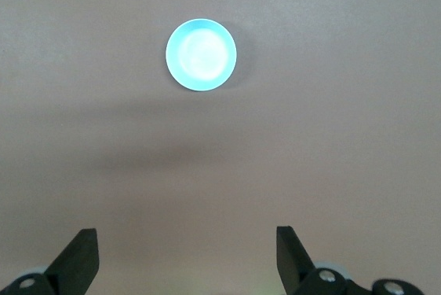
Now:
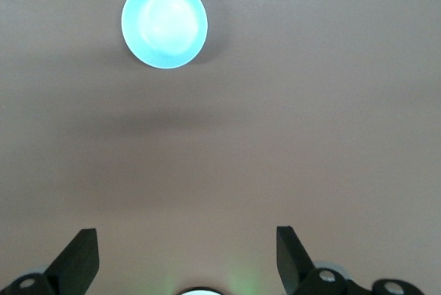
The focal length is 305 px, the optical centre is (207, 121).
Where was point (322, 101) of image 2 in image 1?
[338, 120]
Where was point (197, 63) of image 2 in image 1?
[226, 87]
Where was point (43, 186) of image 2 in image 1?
[87, 197]
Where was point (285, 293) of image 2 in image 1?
on the gripper
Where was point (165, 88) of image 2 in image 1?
[199, 109]
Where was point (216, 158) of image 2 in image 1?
[243, 173]
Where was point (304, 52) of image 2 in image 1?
[319, 77]
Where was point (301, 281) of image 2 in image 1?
on the gripper
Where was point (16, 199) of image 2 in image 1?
[62, 209]
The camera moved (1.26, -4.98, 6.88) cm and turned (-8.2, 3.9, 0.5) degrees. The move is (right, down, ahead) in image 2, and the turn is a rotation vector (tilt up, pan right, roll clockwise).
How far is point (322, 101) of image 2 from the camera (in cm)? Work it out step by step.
Match in image 1: (338, 120)
Lens distortion: small
Corrected for the turn = (338, 120) rotated by (8.2, -3.9, -0.5) degrees = (315, 76)
Parallax in y = 76 - 101 = -25 px
Pixels from centre = 76 - 121 = -45 px
Depth = (focal length * move down - pixels from centre * move ahead) / parallax = (305 * (-4.98) - (-45) * 6.88) / (-25) = (-1518.9 - (-309.6)) / (-25) = -1209.3 / (-25) = 48.4 cm
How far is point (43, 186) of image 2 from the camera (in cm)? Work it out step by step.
Match in image 1: (87, 197)
Lens distortion: small
Corrected for the turn = (87, 197) rotated by (8.2, -3.9, -0.5) degrees = (66, 155)
Parallax in y = 155 - 186 = -31 px
Pixels from centre = 155 - 121 = 34 px
Depth = (focal length * move down - pixels from centre * move ahead) / parallax = (305 * (-4.98) - 34 * 6.88) / (-31) = (-1518.9 - 233.92) / (-31) = -1752.82 / (-31) = 56.5 cm
